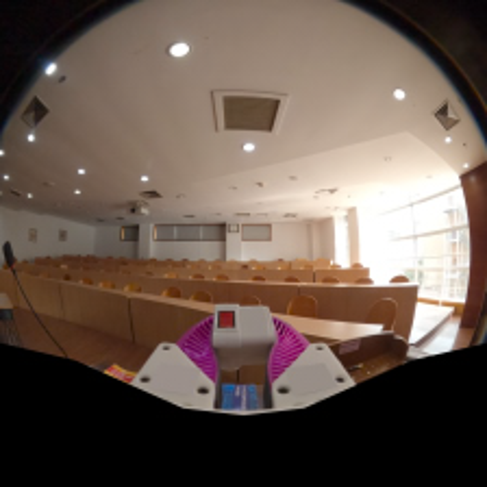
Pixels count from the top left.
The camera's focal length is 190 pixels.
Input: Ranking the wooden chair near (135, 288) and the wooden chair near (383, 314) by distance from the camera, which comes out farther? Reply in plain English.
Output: The wooden chair near (135, 288), it's more distant.
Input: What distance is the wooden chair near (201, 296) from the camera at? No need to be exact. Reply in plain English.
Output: That's 278 cm.
